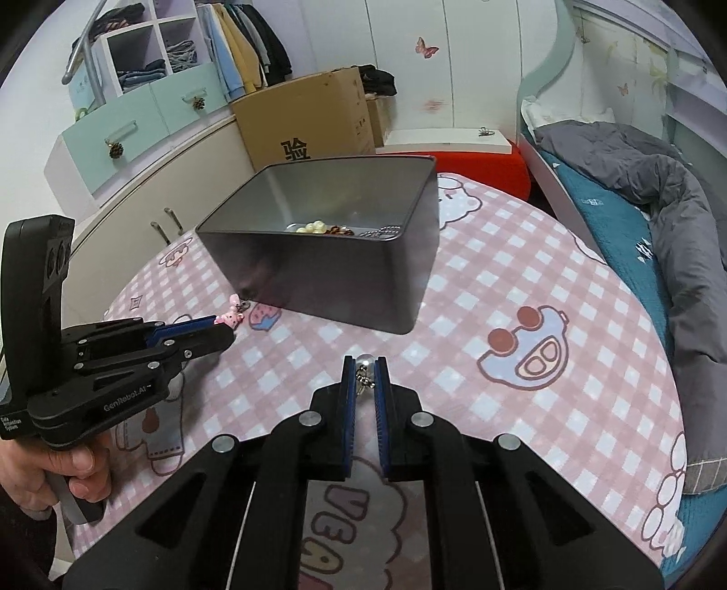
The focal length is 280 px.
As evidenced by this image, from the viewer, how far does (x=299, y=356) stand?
16.2 centimetres

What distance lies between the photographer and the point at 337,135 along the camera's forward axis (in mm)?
868

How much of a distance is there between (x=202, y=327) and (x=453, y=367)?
0.511 ft

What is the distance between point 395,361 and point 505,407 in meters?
0.06

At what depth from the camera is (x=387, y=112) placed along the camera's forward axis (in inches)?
51.28

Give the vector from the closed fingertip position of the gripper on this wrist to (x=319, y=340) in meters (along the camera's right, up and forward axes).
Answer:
(-0.027, 0.010, 0.038)

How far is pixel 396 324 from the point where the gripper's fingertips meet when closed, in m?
0.04

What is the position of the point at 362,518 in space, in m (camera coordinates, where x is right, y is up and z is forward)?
(0.000, -0.099, 0.096)

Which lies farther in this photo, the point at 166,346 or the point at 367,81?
the point at 367,81

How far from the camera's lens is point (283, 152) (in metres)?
0.95

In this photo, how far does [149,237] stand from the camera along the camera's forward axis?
24.60 inches

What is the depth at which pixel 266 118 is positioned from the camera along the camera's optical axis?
2.735 feet

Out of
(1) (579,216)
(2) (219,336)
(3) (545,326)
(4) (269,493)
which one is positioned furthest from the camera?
(1) (579,216)

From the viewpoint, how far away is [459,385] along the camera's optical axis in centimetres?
13.2

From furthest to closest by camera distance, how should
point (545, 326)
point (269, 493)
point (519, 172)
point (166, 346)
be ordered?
point (519, 172)
point (545, 326)
point (166, 346)
point (269, 493)

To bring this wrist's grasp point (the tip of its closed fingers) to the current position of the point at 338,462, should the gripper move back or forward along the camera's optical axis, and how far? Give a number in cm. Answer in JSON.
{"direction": "back", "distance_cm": 6.9}

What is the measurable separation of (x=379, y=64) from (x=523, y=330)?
5.237 feet

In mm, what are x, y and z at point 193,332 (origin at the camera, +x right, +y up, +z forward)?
(-106, -23, 152)

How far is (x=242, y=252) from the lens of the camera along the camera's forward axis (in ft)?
0.50

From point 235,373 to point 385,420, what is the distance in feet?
0.40

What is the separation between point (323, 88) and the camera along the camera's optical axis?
72.5cm

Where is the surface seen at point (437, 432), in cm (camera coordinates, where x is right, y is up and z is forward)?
(2.0, -3.7, 6.7)

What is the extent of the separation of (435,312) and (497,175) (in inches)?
51.07

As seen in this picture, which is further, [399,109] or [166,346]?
[399,109]

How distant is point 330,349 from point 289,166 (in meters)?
0.14

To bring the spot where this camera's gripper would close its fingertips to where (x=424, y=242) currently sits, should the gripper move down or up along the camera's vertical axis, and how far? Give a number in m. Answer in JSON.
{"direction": "up", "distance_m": 0.066}

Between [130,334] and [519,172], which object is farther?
[519,172]
